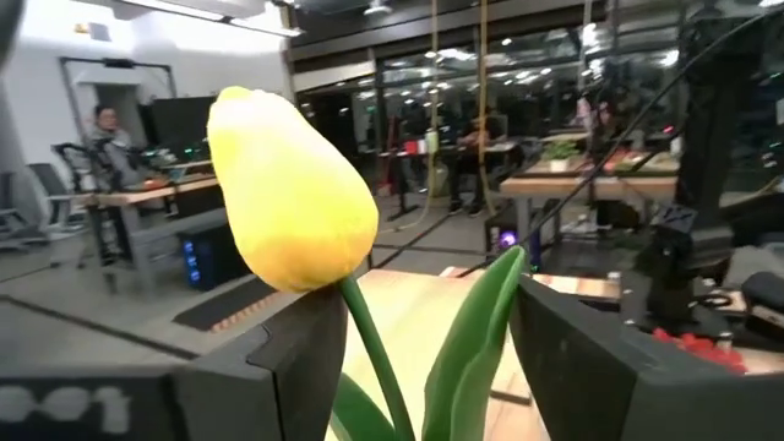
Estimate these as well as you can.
Query: How much do the fingers need to go left or right to get in line with the long leaf @ (480, 349)?
Result: Right by 1.1 cm
Query: If you want to line up with the green stem @ (349, 287), is it a left or a right move?
Result: Left
